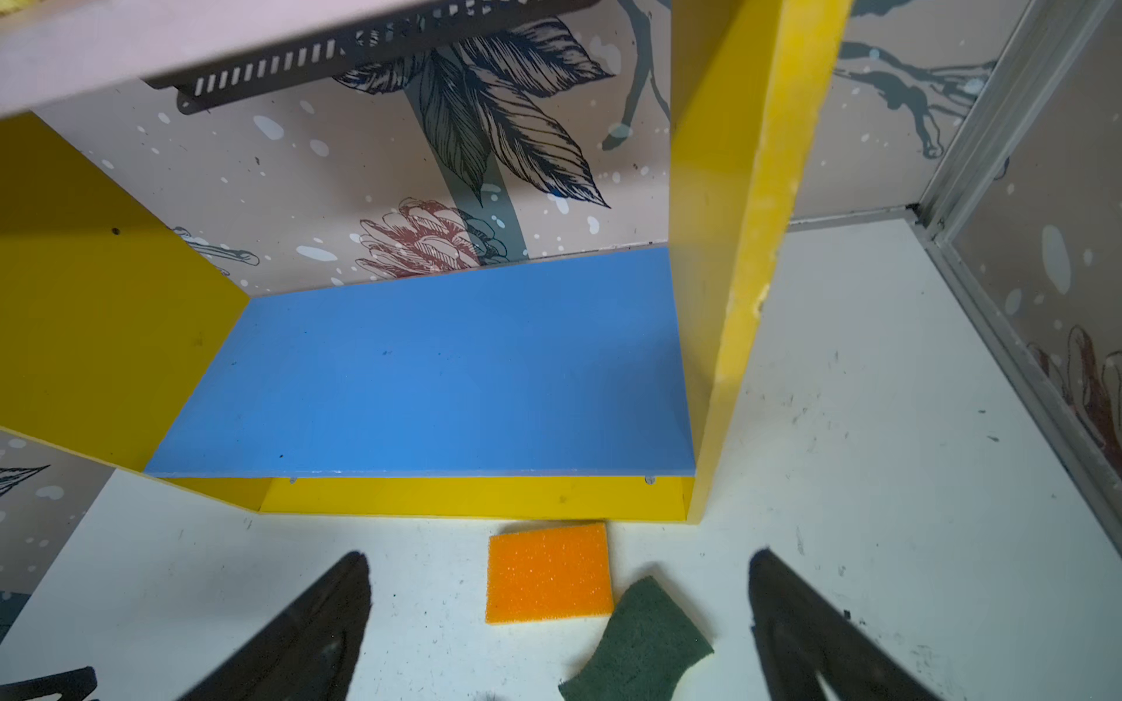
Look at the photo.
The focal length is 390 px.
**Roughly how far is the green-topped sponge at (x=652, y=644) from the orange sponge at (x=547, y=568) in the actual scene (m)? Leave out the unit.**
0.103

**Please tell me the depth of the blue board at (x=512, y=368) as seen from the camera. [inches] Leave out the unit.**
13.3

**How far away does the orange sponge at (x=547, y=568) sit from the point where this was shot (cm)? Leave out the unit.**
36.1

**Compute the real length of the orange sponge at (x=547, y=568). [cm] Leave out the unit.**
11.2

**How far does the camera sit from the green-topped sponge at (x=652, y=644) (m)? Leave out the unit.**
0.312

